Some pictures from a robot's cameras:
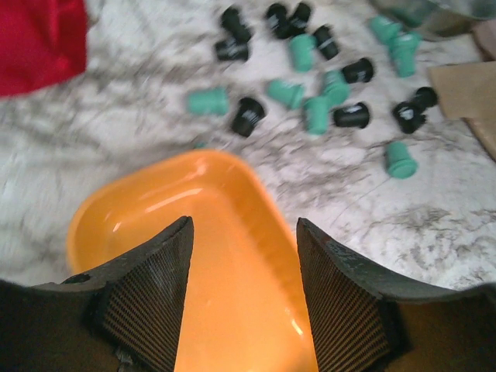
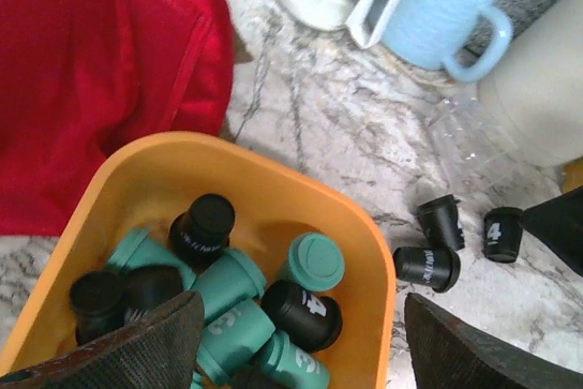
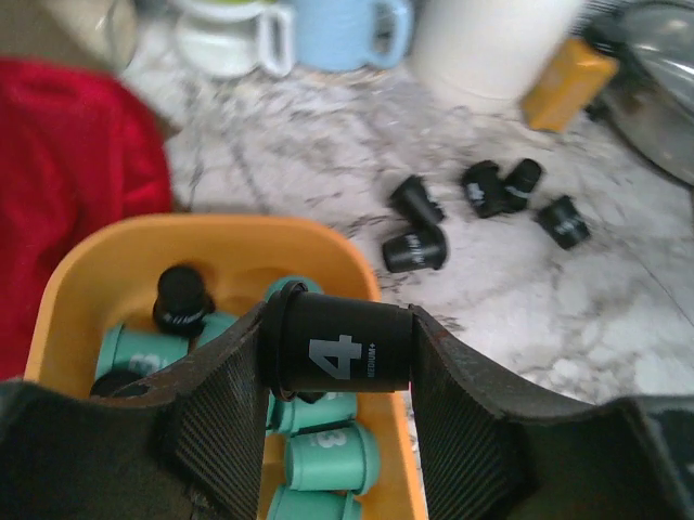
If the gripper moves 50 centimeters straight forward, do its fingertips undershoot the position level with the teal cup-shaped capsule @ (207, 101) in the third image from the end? No.
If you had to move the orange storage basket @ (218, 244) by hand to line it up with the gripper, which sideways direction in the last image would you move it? Right.
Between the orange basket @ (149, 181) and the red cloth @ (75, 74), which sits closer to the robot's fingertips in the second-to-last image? The orange basket.
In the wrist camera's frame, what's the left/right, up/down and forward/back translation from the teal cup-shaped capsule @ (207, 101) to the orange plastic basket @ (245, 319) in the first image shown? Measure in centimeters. 4.3 centimeters to the right, 22.4 centimeters down, 4.9 centimeters back.
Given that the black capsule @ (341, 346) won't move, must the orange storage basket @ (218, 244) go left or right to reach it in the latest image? Right.
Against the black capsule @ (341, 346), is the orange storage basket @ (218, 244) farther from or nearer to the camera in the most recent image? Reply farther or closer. Farther.
